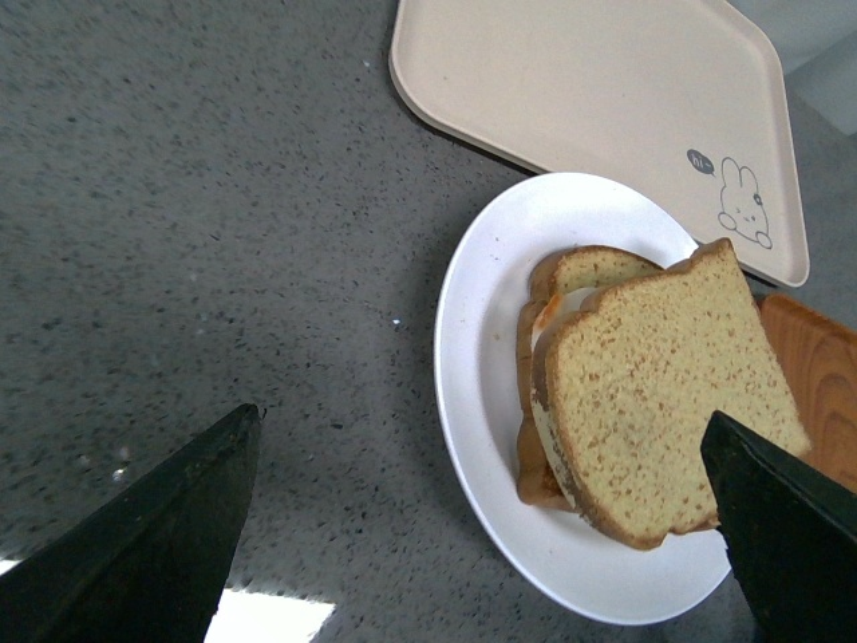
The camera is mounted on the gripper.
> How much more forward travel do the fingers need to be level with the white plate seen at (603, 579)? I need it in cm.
~6.9 cm
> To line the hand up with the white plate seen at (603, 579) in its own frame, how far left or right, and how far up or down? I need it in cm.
Right: 6.7 cm / down: 14.6 cm
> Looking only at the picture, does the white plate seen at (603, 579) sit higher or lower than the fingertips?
Lower
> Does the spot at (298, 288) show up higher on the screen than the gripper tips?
Yes
